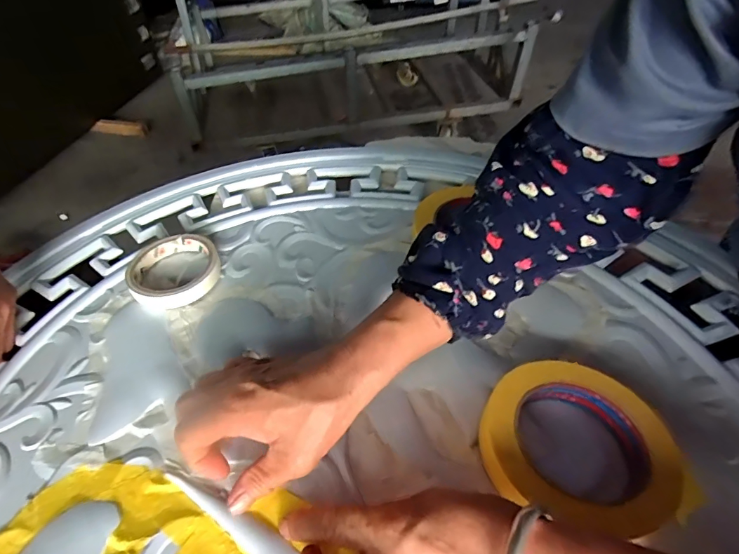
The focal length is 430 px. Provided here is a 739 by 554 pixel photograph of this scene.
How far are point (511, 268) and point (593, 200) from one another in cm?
6.9

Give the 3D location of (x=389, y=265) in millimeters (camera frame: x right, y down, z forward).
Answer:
(18, -12, 438)

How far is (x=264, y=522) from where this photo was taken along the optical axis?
0.279 metres

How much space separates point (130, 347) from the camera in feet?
1.224

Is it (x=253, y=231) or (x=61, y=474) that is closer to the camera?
(x=61, y=474)

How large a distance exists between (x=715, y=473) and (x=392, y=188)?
0.391 m

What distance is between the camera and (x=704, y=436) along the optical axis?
1.088 ft

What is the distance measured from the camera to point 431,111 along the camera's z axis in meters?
2.375

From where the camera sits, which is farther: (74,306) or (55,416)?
(74,306)

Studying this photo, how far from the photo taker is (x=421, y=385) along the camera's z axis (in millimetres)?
349

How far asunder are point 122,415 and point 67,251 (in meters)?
0.251

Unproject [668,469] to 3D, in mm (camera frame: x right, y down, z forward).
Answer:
(182, 119, 289)

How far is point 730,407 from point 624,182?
0.192m

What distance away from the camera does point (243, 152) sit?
230.0cm

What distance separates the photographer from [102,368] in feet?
1.182

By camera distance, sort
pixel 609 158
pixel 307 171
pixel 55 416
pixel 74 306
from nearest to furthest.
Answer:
pixel 609 158, pixel 55 416, pixel 74 306, pixel 307 171

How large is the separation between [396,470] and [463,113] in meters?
2.387

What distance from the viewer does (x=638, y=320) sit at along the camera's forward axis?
404mm

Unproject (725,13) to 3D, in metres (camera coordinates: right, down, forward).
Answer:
(0.163, -0.122, 0.220)

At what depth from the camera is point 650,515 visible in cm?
26.9

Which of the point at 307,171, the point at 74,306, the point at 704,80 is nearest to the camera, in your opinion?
the point at 704,80

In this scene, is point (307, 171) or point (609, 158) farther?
point (307, 171)

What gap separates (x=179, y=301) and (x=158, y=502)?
0.184m
